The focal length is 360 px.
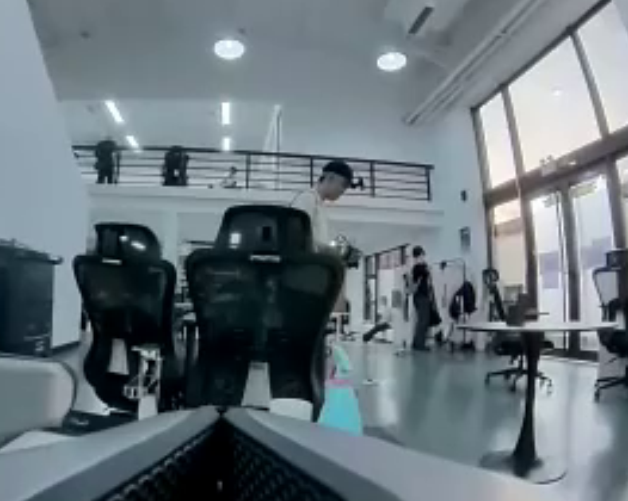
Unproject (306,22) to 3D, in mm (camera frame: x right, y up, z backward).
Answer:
(11, 3890, -5601)

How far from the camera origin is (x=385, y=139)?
7003mm

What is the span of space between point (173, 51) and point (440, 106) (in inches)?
200.86

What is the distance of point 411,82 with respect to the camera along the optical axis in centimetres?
686.1

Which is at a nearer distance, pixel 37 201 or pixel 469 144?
pixel 37 201

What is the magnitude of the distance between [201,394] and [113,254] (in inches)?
26.75

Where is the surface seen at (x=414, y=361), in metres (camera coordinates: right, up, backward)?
(1.418, -1.529, -4.987)

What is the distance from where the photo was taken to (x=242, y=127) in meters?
6.756

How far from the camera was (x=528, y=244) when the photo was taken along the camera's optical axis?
5331 millimetres

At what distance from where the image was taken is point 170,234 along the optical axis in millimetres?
5768

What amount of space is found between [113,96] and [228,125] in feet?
7.534

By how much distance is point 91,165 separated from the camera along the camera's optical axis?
20.049 feet

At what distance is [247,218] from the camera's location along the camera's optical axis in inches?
43.94

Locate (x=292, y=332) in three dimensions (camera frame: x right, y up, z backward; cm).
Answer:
(-6.9, -28.3, -122.6)

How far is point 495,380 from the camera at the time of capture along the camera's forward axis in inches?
145.78

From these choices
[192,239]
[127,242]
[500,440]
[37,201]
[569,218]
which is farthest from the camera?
[192,239]

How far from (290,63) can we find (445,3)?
297.9 centimetres

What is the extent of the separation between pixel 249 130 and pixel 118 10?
330.9 cm

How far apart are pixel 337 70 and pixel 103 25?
4527 millimetres

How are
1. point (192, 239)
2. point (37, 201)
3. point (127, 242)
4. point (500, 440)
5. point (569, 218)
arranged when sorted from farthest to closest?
point (192, 239) → point (569, 218) → point (37, 201) → point (500, 440) → point (127, 242)

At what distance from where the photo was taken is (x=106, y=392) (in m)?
1.337

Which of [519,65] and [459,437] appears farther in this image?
[519,65]

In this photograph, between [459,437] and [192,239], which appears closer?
[459,437]
